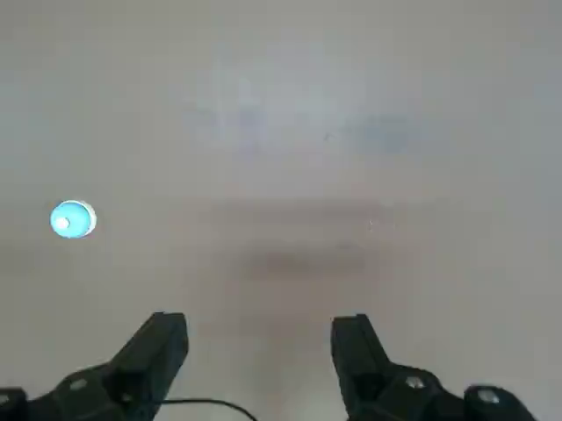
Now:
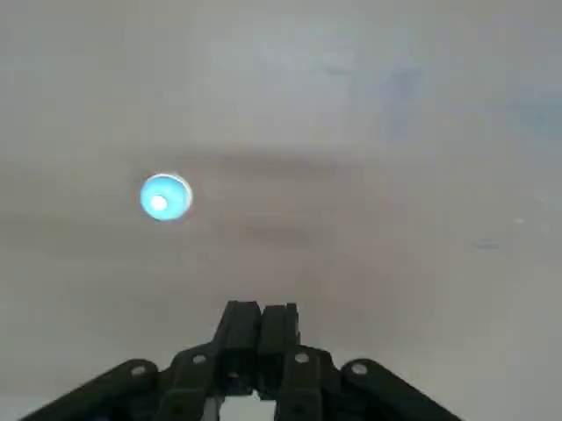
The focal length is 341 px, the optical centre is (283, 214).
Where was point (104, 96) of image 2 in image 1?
[24, 143]
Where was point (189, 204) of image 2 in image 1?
[93, 225]
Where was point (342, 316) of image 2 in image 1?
[233, 319]
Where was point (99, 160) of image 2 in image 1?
[22, 192]
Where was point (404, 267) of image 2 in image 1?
[280, 272]
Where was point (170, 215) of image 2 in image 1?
[75, 233]
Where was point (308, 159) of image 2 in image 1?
[186, 183]
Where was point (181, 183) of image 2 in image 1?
[85, 208]
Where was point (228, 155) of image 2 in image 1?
[123, 184]
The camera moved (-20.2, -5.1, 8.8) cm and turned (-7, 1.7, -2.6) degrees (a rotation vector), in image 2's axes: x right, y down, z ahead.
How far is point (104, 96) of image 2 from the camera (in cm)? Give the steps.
Match in image 1: (24, 143)
Lens distortion: small
With the camera's turn undone = (24, 143) rotated by (7, -1.7, 2.6) degrees = (2, 83)
Shift in x = 2 - 104 = -102 px
Pixels from centre = 2 - 283 = -281 px
Depth = (focal length * move right - pixels from centre * move ahead) / shift = (341 * (-20.2) - (-281) * 8.8) / (-102) = (-6888.2 - (-2472.8)) / (-102) = -4415.4 / (-102) = 43.3 cm
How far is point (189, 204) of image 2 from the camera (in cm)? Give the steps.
Match in image 1: (93, 225)
Lens distortion: small
With the camera's turn undone = (93, 225) rotated by (7, -1.7, 2.6) degrees = (79, 174)
Shift in x = 79 - 189 = -110 px
Pixels from centre = 79 - 283 = -204 px
Depth = (focal length * move right - pixels from centre * move ahead) / shift = (341 * (-20.2) - (-204) * 8.8) / (-110) = (-6888.2 - (-1795.2)) / (-110) = -5093 / (-110) = 46.3 cm
